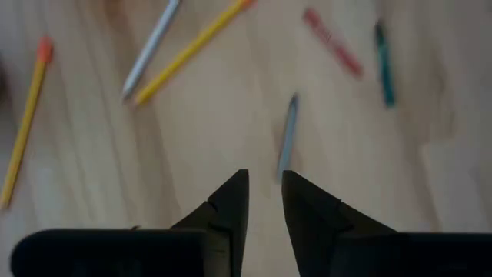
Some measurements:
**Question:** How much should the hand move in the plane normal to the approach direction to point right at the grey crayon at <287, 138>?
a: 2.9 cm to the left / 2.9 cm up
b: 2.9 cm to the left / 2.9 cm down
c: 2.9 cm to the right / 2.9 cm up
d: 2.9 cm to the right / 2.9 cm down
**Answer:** d

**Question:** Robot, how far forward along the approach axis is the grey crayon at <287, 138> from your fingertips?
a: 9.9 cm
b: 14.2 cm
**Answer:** b

